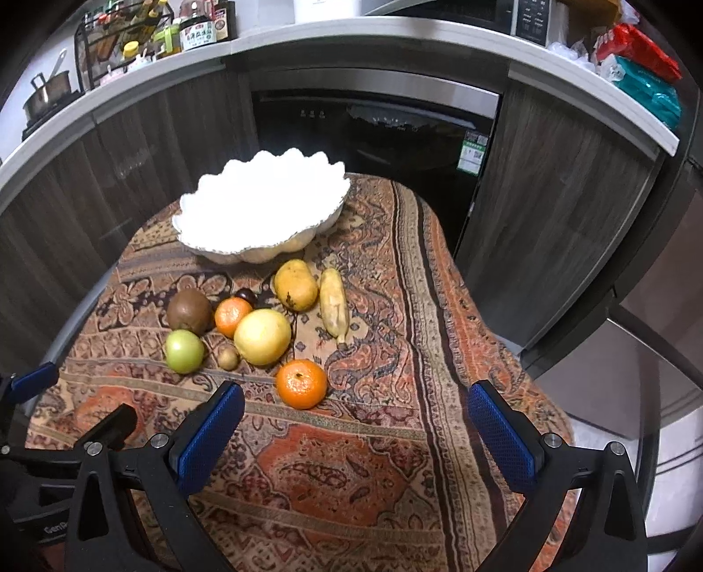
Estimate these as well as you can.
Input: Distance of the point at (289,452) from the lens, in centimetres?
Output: 21.6 centimetres or so.
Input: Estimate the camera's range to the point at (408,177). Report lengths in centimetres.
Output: About 53.2 centimetres.
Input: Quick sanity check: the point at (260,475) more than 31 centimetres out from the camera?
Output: No.
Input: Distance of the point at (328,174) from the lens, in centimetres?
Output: 41.7 centimetres or so.
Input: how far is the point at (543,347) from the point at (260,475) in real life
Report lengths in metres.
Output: Approximately 0.751 metres.
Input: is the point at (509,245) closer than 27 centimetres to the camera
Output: No.
